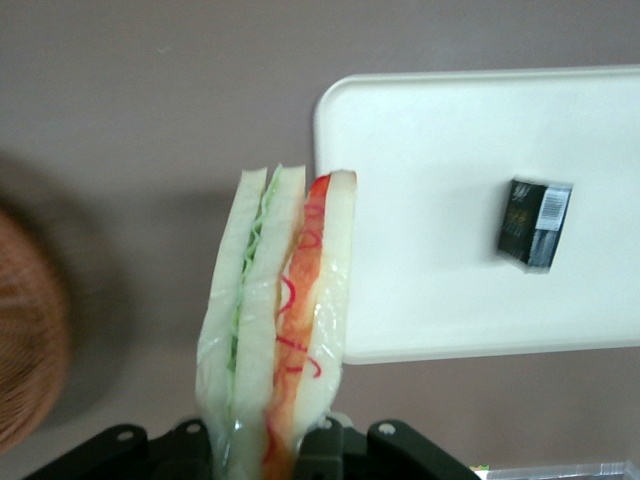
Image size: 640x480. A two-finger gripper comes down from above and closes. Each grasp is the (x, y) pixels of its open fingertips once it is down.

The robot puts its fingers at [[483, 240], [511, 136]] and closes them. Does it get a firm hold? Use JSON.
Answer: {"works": false, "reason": "misses"}

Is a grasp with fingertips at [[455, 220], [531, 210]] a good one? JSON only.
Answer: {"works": false, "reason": "finger_hits_object"}

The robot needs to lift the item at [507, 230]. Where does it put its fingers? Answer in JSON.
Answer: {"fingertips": [[486, 208], [566, 232]]}

